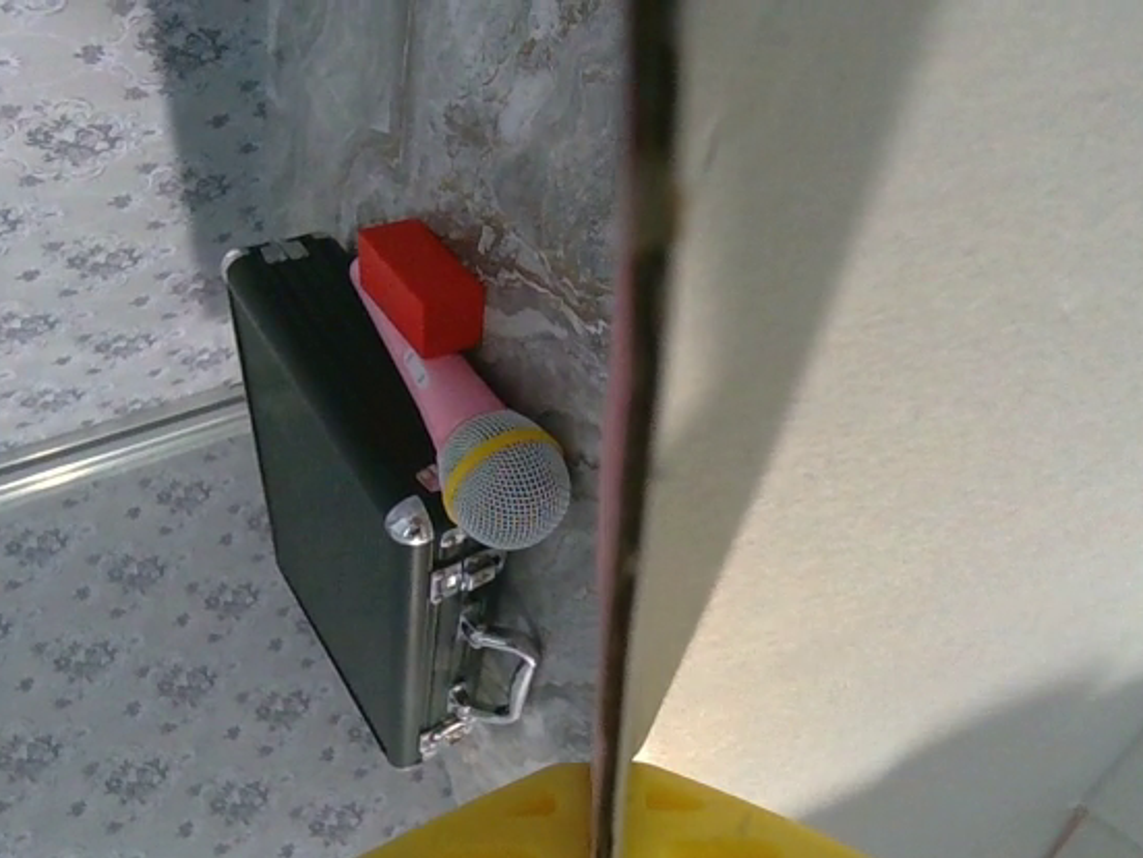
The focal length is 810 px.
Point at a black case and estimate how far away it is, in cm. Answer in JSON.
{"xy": [390, 581], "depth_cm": 37.7}
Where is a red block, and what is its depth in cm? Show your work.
Position in the image: (413, 278)
Endpoints: (373, 228), (472, 345)
Size in the image = √((472 - 373)² + (345 - 228)²) = 153 px
Real size ≈ 6.8 cm
Distance = focal length · real size / size in the image = 810 · 6.8 / 153 = 36.0 cm
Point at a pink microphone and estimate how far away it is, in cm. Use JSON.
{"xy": [504, 477], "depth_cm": 30.5}
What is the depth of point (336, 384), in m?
0.372
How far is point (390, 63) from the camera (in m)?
0.335
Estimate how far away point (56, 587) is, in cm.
72.6
